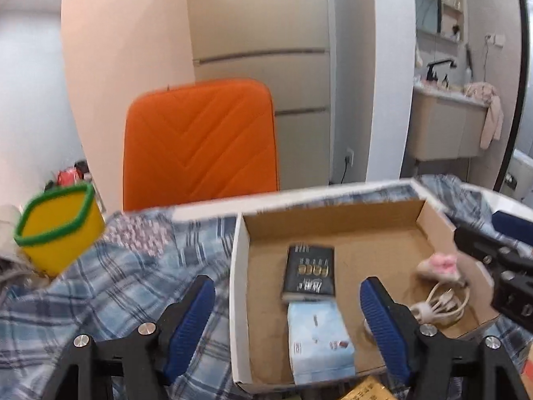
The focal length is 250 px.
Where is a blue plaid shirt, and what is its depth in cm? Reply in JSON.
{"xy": [85, 287], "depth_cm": 18.9}
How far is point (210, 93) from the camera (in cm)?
37.6
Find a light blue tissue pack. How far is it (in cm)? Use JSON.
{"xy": [320, 342], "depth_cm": 14.9}
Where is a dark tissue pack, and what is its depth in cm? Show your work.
Location: (309, 273)
Opposite edges: (285, 273), (334, 273)
Apparent span = 334 - 285 = 49 px
True span ≈ 4.6 cm
Depth = focal length × true span / apparent span = 250 × 4.6 / 49 = 23.5 cm
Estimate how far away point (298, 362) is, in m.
0.135
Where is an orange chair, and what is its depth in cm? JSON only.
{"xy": [202, 147], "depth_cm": 41.0}
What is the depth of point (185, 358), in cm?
7.2
